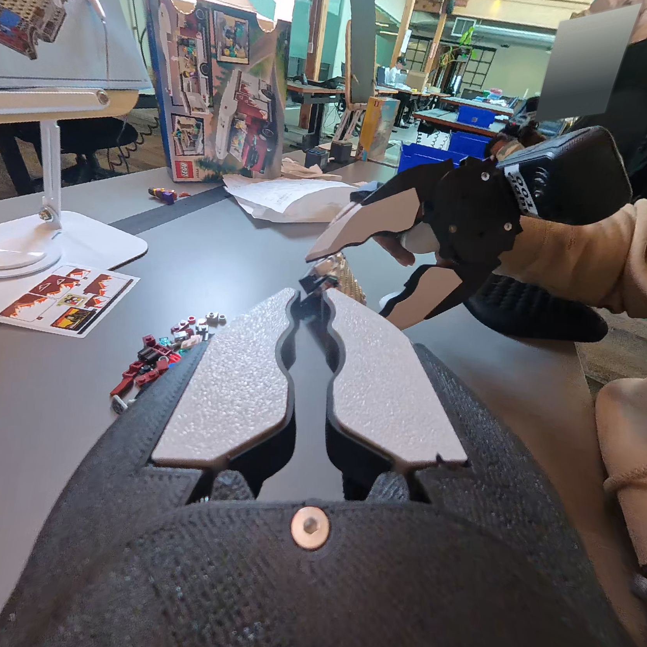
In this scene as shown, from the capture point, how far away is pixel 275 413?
0.074 metres

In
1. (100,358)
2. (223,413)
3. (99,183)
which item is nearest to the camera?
(223,413)

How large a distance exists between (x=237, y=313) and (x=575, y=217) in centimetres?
27.7

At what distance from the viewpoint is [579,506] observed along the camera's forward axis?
0.780ft

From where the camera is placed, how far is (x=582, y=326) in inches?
15.46

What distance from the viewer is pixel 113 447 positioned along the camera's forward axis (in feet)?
0.211

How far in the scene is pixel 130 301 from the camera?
310 mm

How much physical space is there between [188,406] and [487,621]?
6.5 cm

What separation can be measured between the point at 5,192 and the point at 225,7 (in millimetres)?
2273

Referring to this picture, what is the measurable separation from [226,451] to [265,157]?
2.222 feet

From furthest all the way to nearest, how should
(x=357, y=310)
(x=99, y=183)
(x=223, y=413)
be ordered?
(x=99, y=183) > (x=357, y=310) > (x=223, y=413)

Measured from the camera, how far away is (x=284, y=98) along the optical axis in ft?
1.899

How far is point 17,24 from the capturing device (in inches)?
8.97

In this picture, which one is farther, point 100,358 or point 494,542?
point 100,358

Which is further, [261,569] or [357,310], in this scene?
[357,310]

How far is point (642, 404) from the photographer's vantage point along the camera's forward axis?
0.891ft

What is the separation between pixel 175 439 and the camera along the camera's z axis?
6.7 centimetres

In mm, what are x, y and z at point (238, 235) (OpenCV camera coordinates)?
(-128, -132, 455)

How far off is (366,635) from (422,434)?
37 mm

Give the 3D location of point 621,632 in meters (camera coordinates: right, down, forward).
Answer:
(0.041, 0.042, 0.046)

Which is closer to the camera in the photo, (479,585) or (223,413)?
(479,585)

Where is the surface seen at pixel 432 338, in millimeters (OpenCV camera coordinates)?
(119, 15, 354)

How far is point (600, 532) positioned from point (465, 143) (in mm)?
1490
